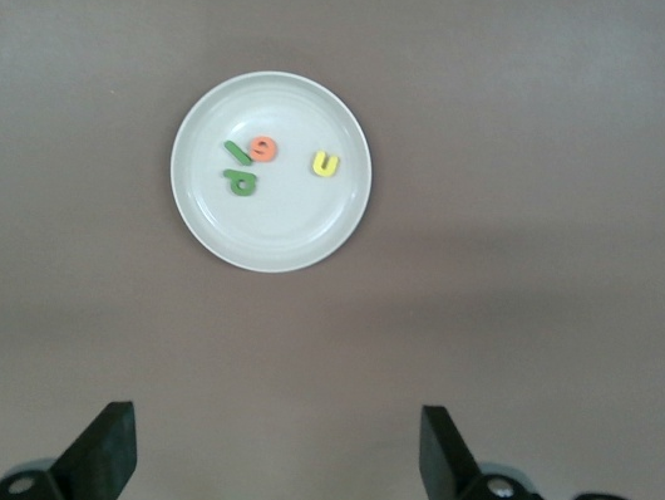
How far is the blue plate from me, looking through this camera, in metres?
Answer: The camera can't see the blue plate from here.
